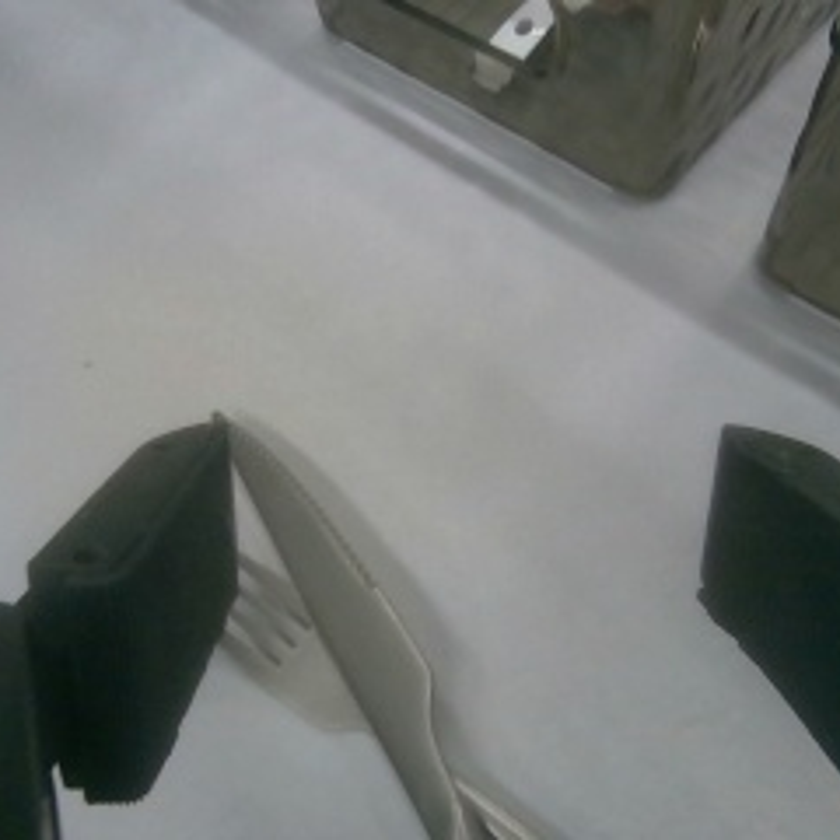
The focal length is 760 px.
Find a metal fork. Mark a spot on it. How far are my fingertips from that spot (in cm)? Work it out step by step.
Where the fingertips would meet: at (461, 465), depth ≈ 11.2 cm
Metal fork: at (316, 638), depth ≈ 19.2 cm
Forward = object depth - fingertip depth = 19.2 - 11.2 = 8.0 cm
Right of the fingertips ≈ -3.0 cm
Down from the fingertips ≈ 4.9 cm
Distance = sqrt(forward^2 + right^2 + down^2) = sqrt(8.0^2 + (-3.0)^2 + 4.9^2) = 9.8 cm
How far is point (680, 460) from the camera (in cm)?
19.9
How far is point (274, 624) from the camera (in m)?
0.198
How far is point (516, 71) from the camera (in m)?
0.222
